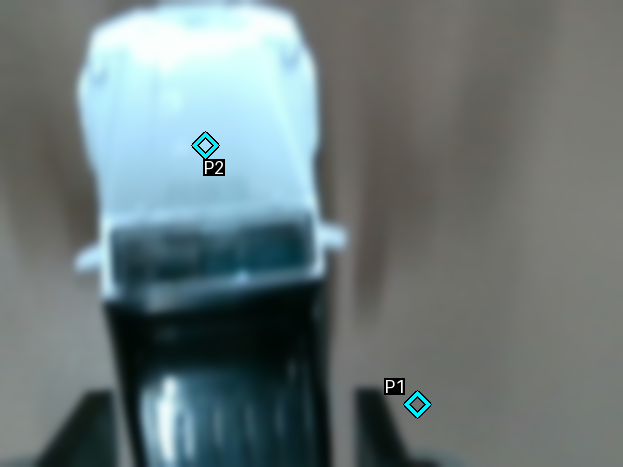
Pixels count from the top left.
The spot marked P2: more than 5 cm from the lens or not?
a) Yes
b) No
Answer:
a
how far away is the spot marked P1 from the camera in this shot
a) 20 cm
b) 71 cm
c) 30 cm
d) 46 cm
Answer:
a
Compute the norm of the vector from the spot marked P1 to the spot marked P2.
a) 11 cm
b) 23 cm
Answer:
a
